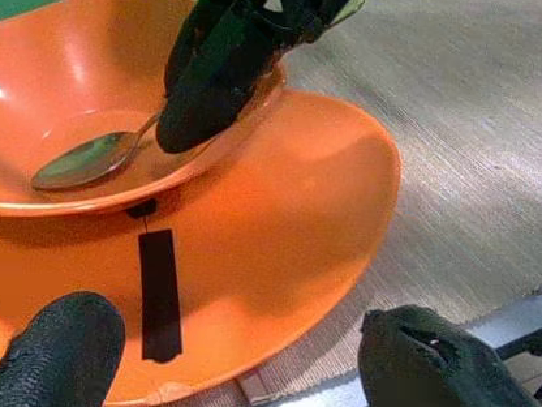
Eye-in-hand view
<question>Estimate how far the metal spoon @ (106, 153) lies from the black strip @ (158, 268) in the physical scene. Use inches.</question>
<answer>In the real scene, the black strip @ (158, 268) and the metal spoon @ (106, 153) are separated by 3.3 in, point to point.</answer>
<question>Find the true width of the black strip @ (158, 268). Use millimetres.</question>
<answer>The physical width of the black strip @ (158, 268) comes out to 16 mm.</answer>
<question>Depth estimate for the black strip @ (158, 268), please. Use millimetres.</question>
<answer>The distance between the lens and the black strip @ (158, 268) is 252 mm.</answer>
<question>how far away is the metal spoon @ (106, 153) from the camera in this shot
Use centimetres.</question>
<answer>Measured from the camera, the metal spoon @ (106, 153) is 29.6 cm away.</answer>
